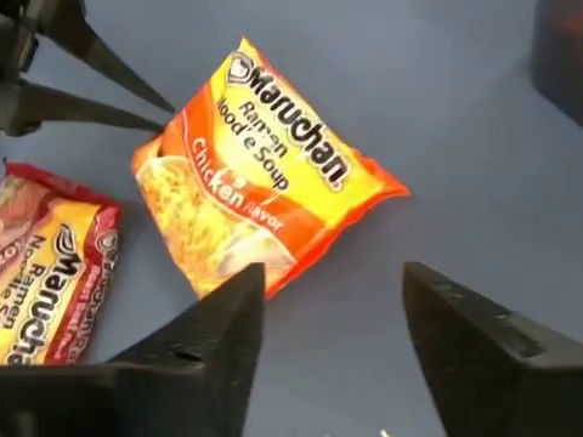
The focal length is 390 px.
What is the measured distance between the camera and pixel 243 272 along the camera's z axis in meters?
0.10

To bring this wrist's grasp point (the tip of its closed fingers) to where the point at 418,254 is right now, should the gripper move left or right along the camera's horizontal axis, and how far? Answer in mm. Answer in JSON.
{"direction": "right", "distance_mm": 48}

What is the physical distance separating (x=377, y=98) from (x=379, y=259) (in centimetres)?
9.0

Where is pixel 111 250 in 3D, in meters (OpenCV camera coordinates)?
(-0.108, 0.019, 0.242)

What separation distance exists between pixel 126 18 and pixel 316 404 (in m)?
0.31

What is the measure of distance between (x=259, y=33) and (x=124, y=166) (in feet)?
0.42

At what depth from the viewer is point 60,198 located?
0.816 feet

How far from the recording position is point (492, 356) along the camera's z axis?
6.4cm

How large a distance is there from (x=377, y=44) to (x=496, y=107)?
7.8 centimetres

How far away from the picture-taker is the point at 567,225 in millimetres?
172

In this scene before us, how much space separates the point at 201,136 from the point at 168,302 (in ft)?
0.33

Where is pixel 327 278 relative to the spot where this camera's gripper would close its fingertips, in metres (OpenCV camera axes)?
(0.004, 0.013, 0.097)

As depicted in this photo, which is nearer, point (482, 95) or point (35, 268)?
point (482, 95)

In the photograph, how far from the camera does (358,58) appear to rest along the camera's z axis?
0.756 feet

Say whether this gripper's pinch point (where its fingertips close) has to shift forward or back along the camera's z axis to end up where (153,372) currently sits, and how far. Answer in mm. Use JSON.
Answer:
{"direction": "back", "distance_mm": 63}

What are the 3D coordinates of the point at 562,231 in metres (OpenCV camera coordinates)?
(0.122, 0.006, 0.172)

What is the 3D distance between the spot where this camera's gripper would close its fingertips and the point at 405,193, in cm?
9.6

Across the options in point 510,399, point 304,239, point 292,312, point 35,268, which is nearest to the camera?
point 510,399

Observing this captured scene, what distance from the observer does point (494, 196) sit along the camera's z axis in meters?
0.19

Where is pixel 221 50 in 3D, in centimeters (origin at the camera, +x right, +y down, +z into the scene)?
(-4.7, -11.4, 26.9)

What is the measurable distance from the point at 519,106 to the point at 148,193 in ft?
0.66

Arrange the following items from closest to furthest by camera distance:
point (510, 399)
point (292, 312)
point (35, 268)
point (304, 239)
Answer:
point (510, 399) → point (304, 239) → point (292, 312) → point (35, 268)

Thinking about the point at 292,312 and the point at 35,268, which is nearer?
the point at 292,312

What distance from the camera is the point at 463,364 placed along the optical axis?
0.241 feet

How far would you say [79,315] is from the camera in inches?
9.10

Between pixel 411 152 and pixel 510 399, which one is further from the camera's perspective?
pixel 411 152

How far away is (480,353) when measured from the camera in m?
0.07
